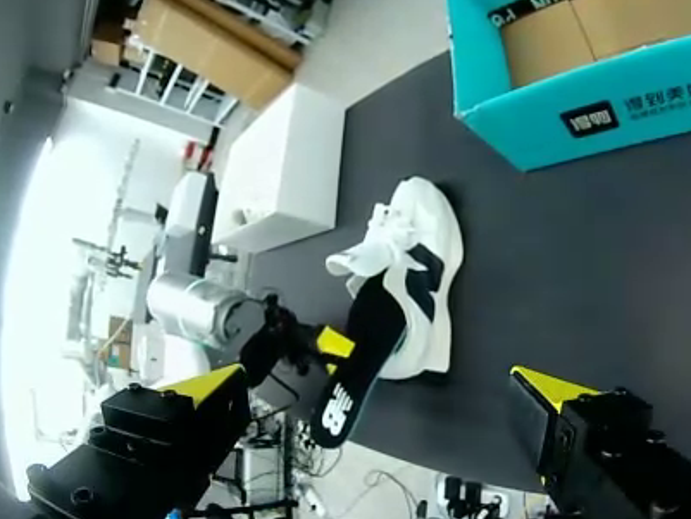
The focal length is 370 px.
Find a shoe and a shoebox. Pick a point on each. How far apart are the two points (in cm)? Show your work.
Shoe: pixel (409, 247), depth ≈ 48.2 cm
Shoebox: pixel (586, 69), depth ≈ 25.1 cm
Difference in the image plane ≈ 20.7 cm
Depth difference = 48.2 - 25.1 = 23.1 cm
Straight-line distance = √(difference in the image plane² + depth difference²) = √(20.7² + 23.1²) = 31.0 cm
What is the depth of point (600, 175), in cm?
37.4
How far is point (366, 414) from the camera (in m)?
0.564
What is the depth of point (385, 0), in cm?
239.3
